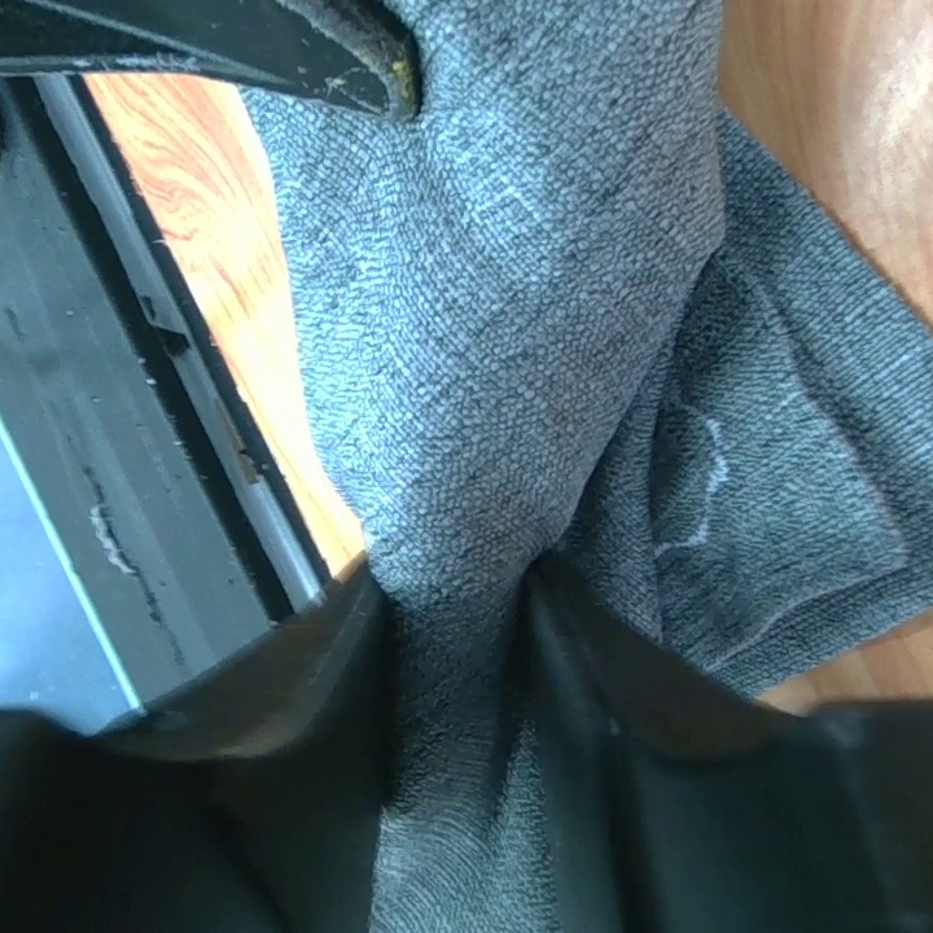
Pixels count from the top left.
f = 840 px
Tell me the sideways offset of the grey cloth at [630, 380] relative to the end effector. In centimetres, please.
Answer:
With respect to the gripper tips, the lateral displacement of the grey cloth at [630, 380] is 2.2 centimetres to the right.
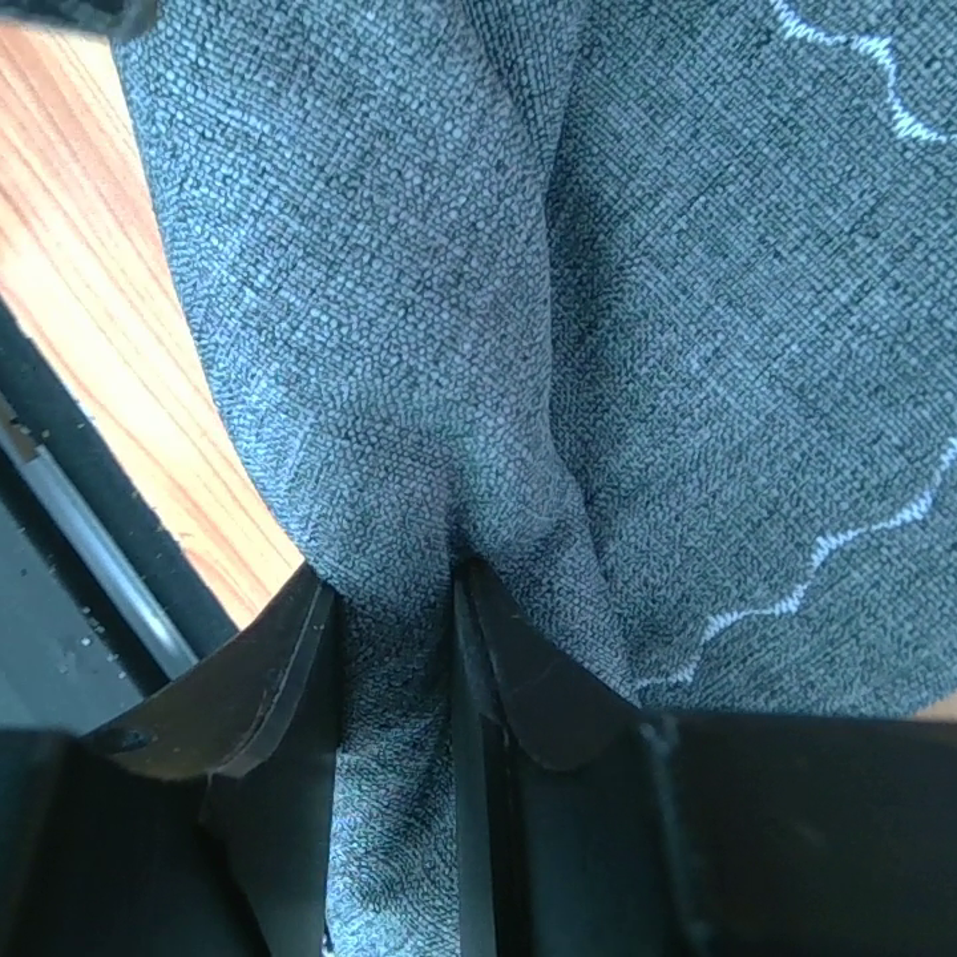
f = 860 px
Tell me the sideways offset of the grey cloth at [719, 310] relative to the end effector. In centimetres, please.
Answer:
With respect to the gripper tips, the lateral displacement of the grey cloth at [719, 310] is 4.7 centimetres to the right.
